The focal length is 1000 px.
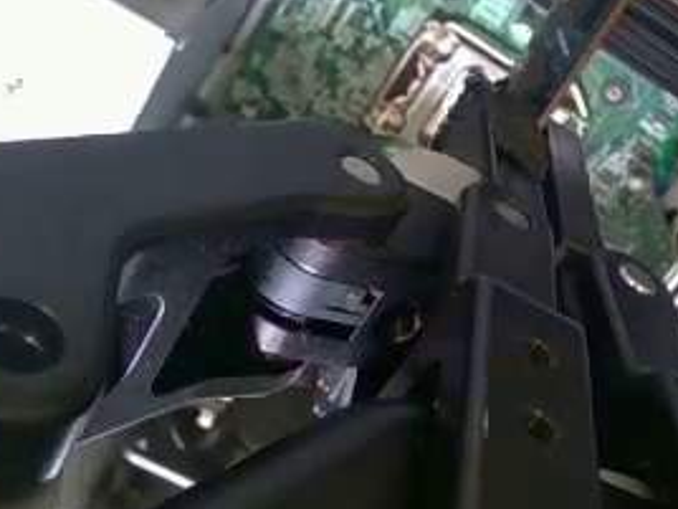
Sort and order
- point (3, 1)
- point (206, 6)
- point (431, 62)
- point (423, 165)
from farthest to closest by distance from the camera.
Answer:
point (431, 62), point (206, 6), point (3, 1), point (423, 165)

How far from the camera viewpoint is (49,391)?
0.07m

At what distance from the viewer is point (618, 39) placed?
35.5cm

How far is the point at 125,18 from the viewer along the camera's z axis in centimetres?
23.7

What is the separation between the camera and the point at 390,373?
113mm

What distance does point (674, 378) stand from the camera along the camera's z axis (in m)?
0.10

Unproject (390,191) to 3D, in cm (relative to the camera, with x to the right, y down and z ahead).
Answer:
(0.6, -0.7, 11.1)

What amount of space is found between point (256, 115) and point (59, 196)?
31.9 centimetres

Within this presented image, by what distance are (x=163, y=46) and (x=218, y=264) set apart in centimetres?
15.1

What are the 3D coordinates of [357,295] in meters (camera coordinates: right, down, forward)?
(0.002, 0.004, 0.108)

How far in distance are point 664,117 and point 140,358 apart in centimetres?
31.8

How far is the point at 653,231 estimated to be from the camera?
0.35 m

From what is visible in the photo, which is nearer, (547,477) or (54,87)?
(547,477)

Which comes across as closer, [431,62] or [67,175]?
[67,175]

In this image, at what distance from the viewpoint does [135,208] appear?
3.45 inches

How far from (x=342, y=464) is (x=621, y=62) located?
1.032ft

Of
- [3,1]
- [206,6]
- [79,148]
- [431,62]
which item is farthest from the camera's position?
[431,62]

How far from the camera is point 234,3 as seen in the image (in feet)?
1.09

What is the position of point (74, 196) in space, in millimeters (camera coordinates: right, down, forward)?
(-21, -5, 86)

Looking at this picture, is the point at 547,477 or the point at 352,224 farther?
the point at 352,224

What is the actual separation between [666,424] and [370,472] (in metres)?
0.03

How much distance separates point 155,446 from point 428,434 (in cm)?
23.3

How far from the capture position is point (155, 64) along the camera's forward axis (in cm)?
24.1
